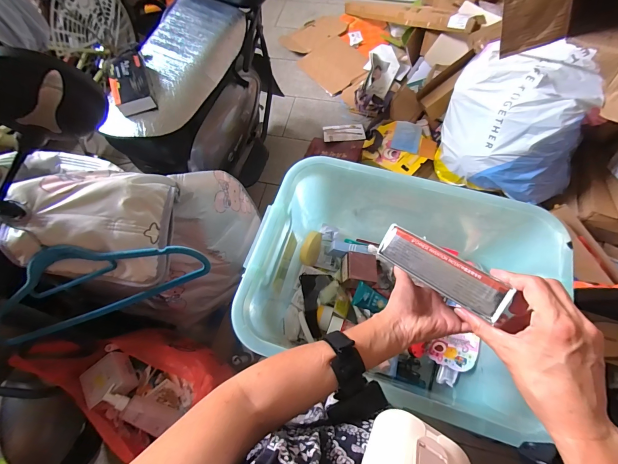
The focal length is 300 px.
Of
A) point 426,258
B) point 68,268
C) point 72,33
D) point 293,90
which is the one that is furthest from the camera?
point 293,90

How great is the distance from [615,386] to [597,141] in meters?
0.96

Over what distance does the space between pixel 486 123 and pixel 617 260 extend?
78.6 centimetres

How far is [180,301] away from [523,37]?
1.09 metres

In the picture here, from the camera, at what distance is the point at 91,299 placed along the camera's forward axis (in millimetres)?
773

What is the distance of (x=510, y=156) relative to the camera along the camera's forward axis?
1.04 m

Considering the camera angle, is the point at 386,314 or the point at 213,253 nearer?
the point at 386,314

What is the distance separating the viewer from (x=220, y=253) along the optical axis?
30.06 inches

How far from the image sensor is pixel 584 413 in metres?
0.22

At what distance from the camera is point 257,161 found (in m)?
1.13

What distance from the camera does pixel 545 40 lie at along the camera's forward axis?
2.242 ft

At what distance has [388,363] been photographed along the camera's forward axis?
0.66 meters

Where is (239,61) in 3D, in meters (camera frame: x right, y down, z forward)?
(-0.232, -0.568, 0.998)

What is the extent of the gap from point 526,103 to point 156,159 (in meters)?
1.18

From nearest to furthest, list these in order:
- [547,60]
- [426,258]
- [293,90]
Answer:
[426,258], [547,60], [293,90]

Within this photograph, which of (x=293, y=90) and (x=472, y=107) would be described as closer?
(x=472, y=107)

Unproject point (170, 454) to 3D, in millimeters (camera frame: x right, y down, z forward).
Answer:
(-101, 163, 220)

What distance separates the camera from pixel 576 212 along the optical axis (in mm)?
1137

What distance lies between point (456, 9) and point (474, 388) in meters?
1.60

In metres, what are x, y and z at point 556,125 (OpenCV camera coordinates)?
(0.754, -0.323, 0.913)

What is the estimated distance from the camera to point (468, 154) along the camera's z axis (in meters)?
1.15

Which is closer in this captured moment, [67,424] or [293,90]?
[67,424]

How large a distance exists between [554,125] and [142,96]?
1.20 metres
